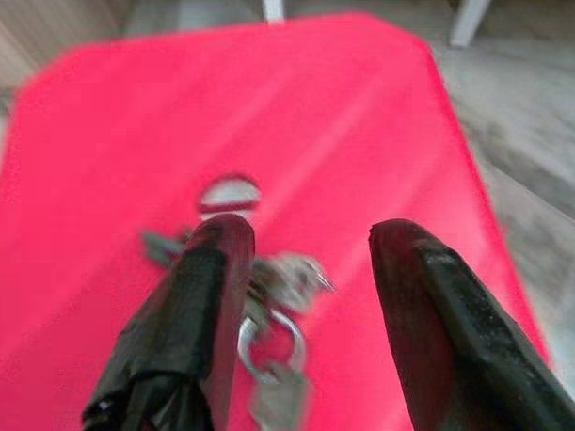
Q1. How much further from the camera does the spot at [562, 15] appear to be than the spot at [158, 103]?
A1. 25.3 in.

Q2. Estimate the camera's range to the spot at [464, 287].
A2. 2.5 in.

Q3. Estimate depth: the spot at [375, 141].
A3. 7.8 in.

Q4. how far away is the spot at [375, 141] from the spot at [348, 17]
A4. 3.8 in.

